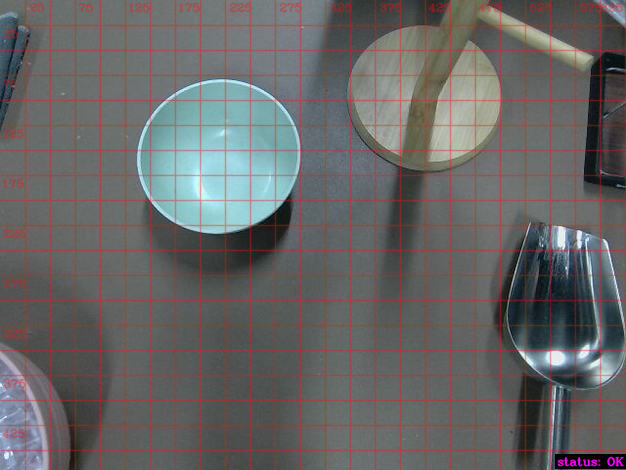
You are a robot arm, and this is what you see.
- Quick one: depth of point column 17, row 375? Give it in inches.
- 11.5 inches.
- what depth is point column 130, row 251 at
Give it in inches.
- 16.1 inches.
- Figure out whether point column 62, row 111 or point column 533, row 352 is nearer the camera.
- Point column 533, row 352.
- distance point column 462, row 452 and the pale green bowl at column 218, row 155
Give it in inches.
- 13.2 inches.
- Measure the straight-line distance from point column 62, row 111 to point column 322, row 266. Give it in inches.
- 11.6 inches.
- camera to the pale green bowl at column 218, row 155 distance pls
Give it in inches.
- 16.6 inches.
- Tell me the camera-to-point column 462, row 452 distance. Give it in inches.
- 14.8 inches.
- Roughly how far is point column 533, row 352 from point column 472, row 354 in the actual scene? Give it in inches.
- 1.9 inches.
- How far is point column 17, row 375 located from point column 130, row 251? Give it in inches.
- 5.6 inches.
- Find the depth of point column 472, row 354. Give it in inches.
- 15.5 inches.
